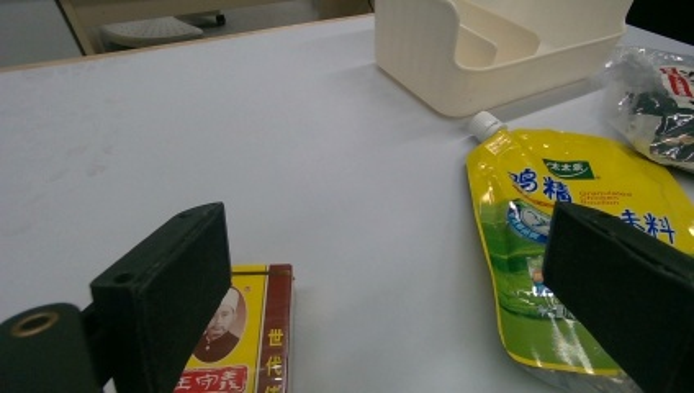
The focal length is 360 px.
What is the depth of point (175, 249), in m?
0.071
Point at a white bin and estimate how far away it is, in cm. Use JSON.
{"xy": [478, 53], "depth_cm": 28.1}
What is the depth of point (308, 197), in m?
0.230
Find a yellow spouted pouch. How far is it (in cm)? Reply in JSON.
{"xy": [536, 167], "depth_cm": 24.5}
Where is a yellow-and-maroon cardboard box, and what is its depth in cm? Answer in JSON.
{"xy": [239, 359], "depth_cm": 13.5}
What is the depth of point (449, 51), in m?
0.262
